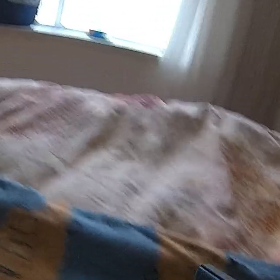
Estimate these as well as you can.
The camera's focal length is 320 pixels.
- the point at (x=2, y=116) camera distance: 31.9 cm.
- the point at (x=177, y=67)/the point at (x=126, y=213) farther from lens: The point at (x=177, y=67).
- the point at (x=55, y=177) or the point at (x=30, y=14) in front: The point at (x=55, y=177).
